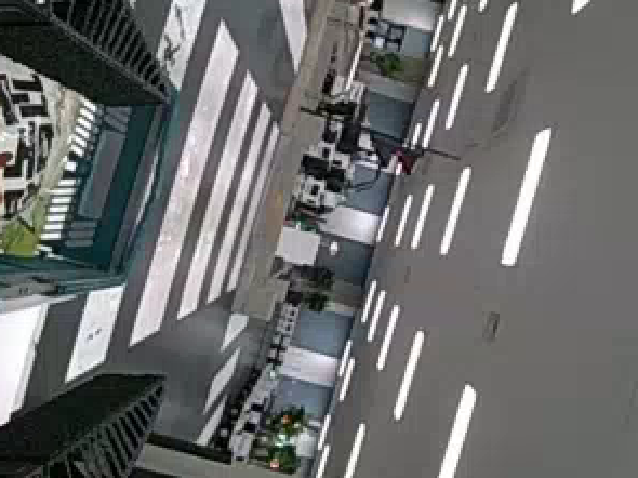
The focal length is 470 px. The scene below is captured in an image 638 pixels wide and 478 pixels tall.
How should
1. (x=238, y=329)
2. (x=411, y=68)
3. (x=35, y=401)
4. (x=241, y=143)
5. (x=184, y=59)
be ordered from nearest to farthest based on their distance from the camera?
1. (x=35, y=401)
2. (x=184, y=59)
3. (x=241, y=143)
4. (x=238, y=329)
5. (x=411, y=68)

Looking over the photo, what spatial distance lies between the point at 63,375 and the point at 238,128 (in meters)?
2.651

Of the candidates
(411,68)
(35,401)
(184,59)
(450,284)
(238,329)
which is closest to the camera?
(35,401)

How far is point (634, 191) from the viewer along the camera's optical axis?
2.627m

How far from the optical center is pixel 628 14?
3333 mm

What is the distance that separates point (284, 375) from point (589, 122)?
44.271 feet

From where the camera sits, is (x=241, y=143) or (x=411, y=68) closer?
(x=241, y=143)

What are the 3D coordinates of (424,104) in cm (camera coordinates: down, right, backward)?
(-366.5, 290.3, -1265.9)

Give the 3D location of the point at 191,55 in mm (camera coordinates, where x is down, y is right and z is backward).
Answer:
(-1080, -744, -2787)

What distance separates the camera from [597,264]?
278.4 cm

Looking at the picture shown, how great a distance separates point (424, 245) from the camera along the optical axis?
8046 mm

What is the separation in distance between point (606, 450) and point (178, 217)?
2959mm

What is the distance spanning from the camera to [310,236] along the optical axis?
29.596 ft

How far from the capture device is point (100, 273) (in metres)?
0.444

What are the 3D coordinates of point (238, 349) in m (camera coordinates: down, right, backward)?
(2.038, -1.461, -8.739)

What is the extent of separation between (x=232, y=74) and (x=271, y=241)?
13.011ft

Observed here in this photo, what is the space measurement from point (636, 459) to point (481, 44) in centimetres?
759.4

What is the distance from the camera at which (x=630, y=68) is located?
3.071 m

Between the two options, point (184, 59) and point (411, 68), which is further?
point (411, 68)

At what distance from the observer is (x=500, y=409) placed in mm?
3498

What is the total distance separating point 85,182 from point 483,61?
8.158m

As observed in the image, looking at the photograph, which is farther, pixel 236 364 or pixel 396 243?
pixel 396 243

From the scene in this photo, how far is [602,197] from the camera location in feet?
9.681
